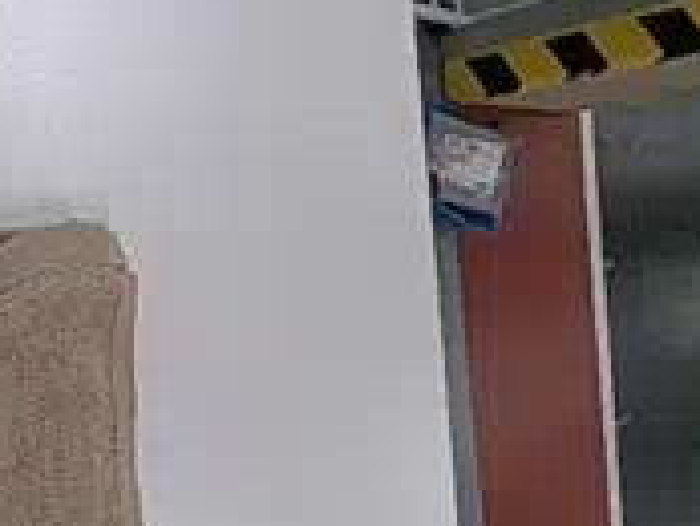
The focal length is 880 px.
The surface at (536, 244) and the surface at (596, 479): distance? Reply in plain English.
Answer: Around 82 cm.
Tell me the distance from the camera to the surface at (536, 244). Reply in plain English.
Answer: Around 261 cm.
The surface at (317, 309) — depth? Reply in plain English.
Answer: Somewhere near 36 cm.
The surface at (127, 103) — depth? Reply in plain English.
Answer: Approximately 28 cm.
